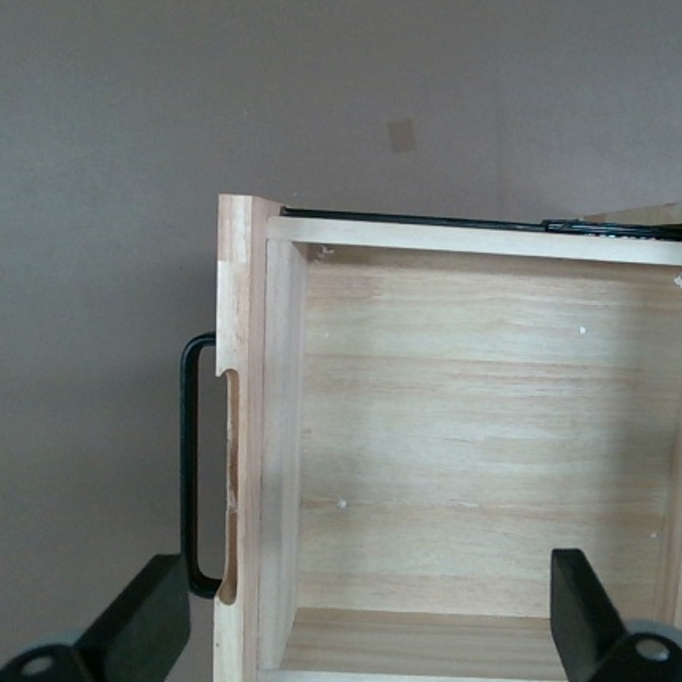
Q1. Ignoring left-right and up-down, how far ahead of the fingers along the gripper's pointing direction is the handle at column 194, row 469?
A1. Along the gripper's pointing direction, the handle at column 194, row 469 lies ahead of the fingertips by 20.5 cm.

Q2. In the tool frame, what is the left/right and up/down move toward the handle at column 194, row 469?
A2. In the gripper frame, pointing the fingers straight at the handle at column 194, row 469 calls for a shift of 11.9 cm left and 6.4 cm down.

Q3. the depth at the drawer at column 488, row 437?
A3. The drawer at column 488, row 437 appears at a camera distance of 42.7 cm.

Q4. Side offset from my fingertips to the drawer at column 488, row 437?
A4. The lateral move that lines the hand up with the drawer at column 488, row 437 is 6.7 cm right.

